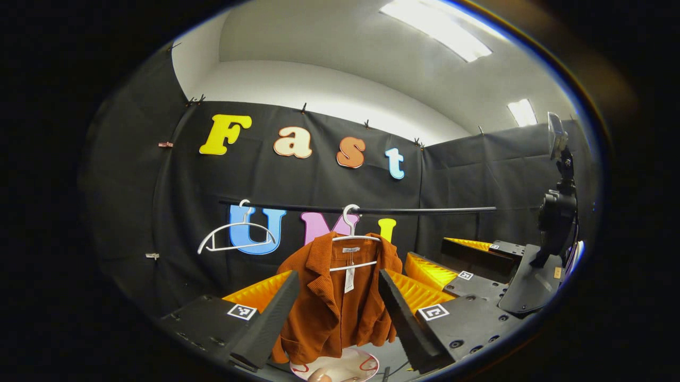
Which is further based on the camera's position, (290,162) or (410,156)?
(410,156)

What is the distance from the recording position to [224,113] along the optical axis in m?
0.846

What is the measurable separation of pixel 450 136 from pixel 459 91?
80.0 centimetres

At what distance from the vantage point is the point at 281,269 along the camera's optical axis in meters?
0.334

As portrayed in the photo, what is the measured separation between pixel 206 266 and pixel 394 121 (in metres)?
2.170

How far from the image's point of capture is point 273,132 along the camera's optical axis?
0.952 metres

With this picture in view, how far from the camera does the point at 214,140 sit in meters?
0.782

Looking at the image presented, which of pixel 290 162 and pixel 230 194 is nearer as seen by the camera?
pixel 230 194

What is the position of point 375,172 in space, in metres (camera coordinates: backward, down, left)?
(-1.123, -0.152, -0.249)

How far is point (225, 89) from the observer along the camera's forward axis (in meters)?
1.050

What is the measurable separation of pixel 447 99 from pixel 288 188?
248.2 cm

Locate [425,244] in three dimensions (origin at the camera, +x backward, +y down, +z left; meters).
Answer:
(-1.012, 0.412, -0.594)

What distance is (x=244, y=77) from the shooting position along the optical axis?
1163mm

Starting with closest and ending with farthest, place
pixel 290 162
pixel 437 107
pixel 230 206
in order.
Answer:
pixel 230 206, pixel 290 162, pixel 437 107

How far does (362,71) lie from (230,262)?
2.727 metres

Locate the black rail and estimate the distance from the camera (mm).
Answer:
(372, 210), 421 mm

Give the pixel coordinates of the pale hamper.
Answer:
(340, 367)

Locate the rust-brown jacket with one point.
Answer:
[332, 302]

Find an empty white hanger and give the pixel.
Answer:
(236, 236)

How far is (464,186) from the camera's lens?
2.654ft

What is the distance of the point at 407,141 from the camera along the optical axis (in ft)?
4.372
